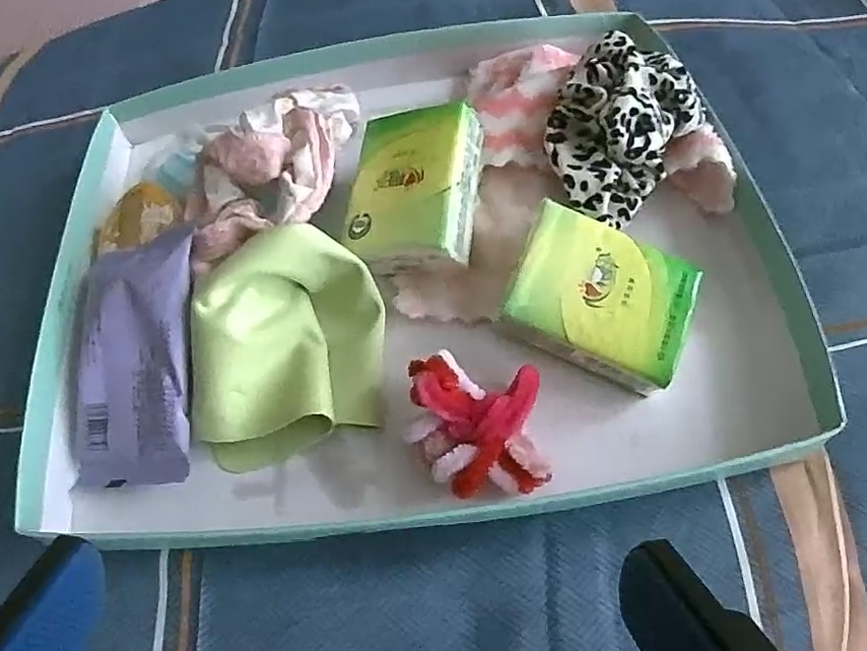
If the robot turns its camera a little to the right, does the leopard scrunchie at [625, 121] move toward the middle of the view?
yes
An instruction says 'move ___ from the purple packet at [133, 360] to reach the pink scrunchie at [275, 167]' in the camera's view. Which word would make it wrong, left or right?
left
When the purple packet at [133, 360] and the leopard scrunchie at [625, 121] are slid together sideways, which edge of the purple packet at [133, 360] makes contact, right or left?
right
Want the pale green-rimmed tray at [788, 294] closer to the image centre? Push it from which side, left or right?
right
